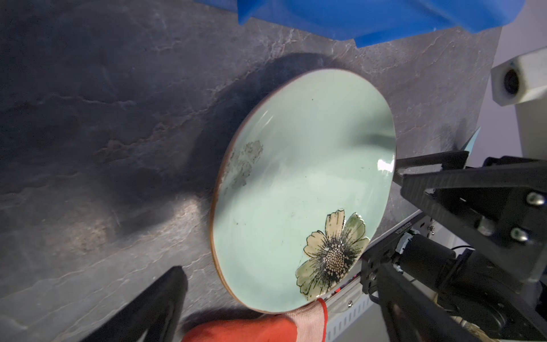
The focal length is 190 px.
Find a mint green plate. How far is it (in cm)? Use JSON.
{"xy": [306, 172], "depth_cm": 16.3}
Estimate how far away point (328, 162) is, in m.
0.173
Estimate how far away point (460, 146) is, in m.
0.372
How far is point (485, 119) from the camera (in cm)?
39.7
